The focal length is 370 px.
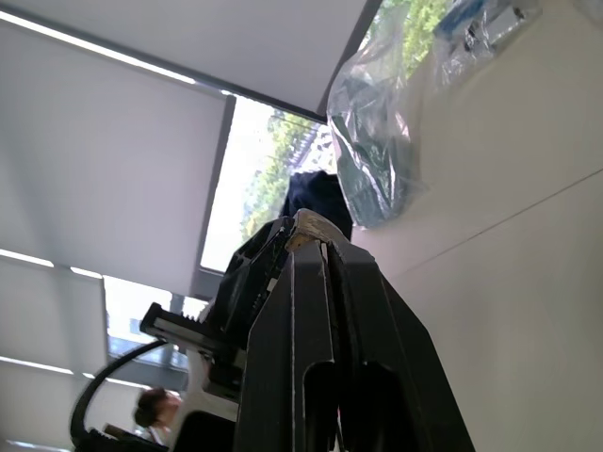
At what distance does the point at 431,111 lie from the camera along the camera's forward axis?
48.4 centimetres

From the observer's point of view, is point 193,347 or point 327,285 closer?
point 327,285

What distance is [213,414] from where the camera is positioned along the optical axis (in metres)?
0.161

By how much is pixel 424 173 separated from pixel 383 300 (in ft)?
1.419

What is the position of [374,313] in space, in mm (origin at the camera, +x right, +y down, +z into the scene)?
(14, 15, 66)

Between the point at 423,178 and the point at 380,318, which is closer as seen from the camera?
the point at 380,318

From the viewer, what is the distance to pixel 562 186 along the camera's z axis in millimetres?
263

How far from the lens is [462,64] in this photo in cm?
43.5

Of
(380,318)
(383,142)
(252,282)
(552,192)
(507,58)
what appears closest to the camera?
(380,318)

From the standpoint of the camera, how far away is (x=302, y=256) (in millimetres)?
83

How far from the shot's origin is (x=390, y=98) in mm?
540

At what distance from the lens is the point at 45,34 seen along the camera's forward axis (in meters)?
1.257

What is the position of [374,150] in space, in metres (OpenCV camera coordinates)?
(0.112, -0.112, 0.538)

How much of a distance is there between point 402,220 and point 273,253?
0.389 m

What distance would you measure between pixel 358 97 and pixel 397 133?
0.078 meters

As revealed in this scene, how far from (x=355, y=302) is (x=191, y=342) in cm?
11.1

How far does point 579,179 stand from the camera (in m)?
0.251

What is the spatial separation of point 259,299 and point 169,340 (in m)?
0.044

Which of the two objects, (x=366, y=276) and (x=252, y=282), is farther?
(x=252, y=282)

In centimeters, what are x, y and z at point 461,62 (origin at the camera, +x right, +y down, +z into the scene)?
(19.5, -19.6, 43.7)

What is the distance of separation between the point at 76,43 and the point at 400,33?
1226 millimetres

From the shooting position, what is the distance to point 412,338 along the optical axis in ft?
0.212

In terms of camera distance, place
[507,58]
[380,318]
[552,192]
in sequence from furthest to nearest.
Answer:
[507,58]
[552,192]
[380,318]
